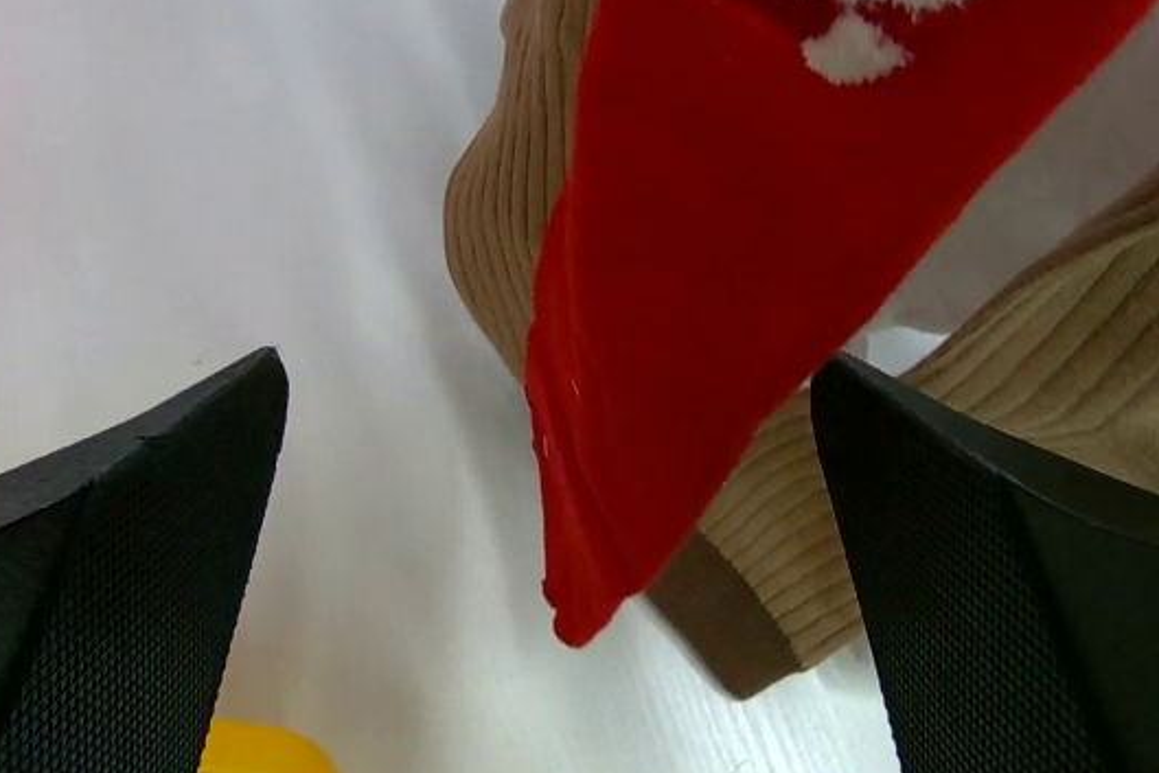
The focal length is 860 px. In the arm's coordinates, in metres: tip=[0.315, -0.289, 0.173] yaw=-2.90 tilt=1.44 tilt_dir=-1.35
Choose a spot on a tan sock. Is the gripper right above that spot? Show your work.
Tan sock: at (1135, 340)
Where the gripper would land: (474, 586)
Gap right in the picture: about 0.099 m
Gap up in the picture: about 0.003 m
Picture right, in the arm's axes = (cos(yaw), sin(yaw)) = (cos(-2.90), sin(-2.90)) = (-0.971, -0.239)
Picture up, in the arm's axes = (-sin(yaw), cos(yaw)) = (0.239, -0.971)
Move = gap right * picture right + gap up * picture up = 0.099 * (-0.971, -0.239) + 0.003 * (0.239, -0.971) = (-0.095, -0.027) m
New position = tip + move = (0.315, -0.289) + (-0.095, -0.027) = (0.220, -0.316) m
Length of the move = sqrt((-0.095)^2 + (-0.027)^2) = 0.099 m
Lined up (within 0.02 m)? 0.099 >= 0.02, so no
